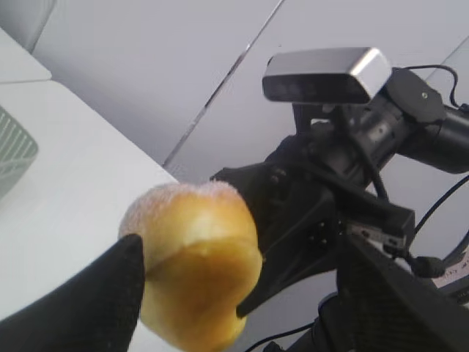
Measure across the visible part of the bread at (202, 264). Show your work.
True size ≈ 3.9 cm
Edge pixels: (145, 280), (259, 250)
Apparent size = sqrt((259 - 145)^2 + (280 - 250)^2) = 118 px
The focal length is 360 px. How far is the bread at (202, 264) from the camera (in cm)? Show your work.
Depth = focal length * true size / apparent size = 360 * 3.9 / 118 = 11.9 cm
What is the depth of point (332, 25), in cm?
77.7
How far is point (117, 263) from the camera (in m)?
0.10
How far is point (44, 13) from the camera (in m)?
0.85
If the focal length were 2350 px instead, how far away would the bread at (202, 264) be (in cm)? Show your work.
Depth = focal length * true size / apparent size = 2350 * 3.9 / 118 = 77.7 cm
